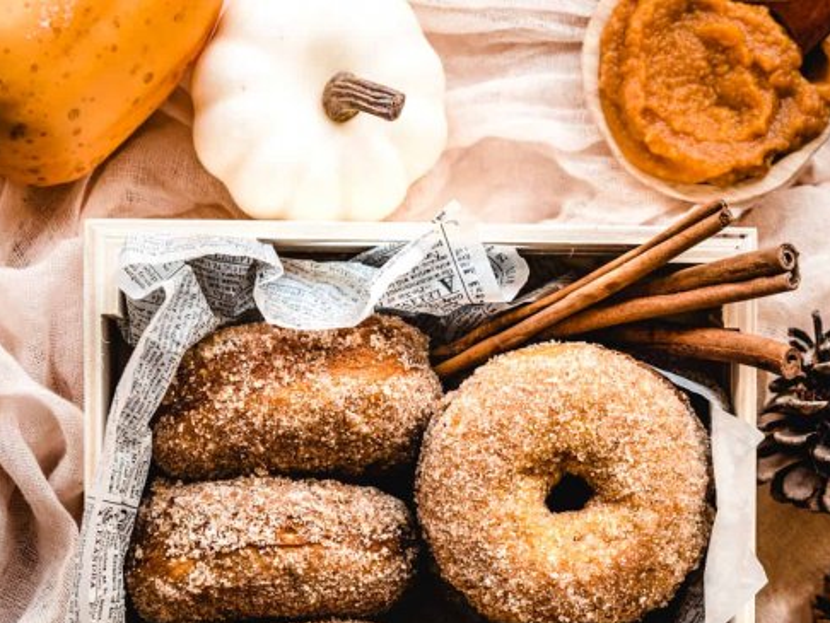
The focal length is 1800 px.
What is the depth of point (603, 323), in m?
0.511
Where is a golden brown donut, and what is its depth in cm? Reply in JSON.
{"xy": [554, 459], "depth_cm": 49.4}
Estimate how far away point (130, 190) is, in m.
0.553
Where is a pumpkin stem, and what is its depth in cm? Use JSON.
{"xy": [359, 98], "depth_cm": 52.2}
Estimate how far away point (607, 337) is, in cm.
52.0
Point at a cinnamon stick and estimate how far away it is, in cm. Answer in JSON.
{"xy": [648, 289], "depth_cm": 51.3}
